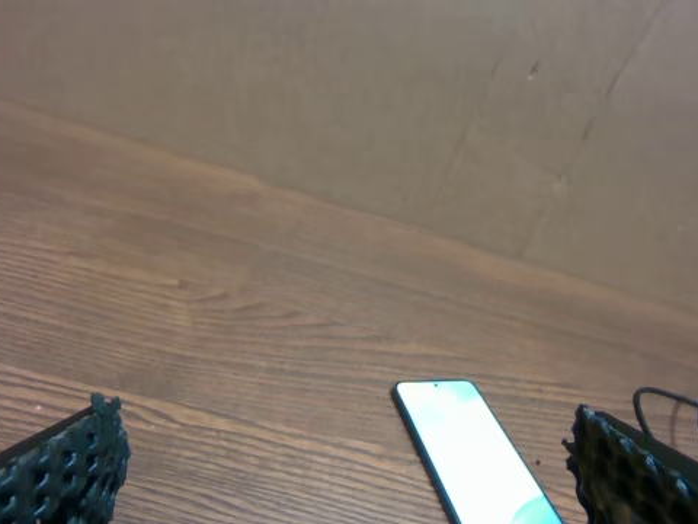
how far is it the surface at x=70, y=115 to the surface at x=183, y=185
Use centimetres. roughly 18.2 cm
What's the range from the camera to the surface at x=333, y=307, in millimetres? roughly 423 mm
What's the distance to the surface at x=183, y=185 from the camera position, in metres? roughly 0.527 m
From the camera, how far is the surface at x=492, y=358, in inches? roughly 17.1 in
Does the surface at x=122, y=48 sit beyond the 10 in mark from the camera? yep
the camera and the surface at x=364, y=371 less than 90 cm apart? yep
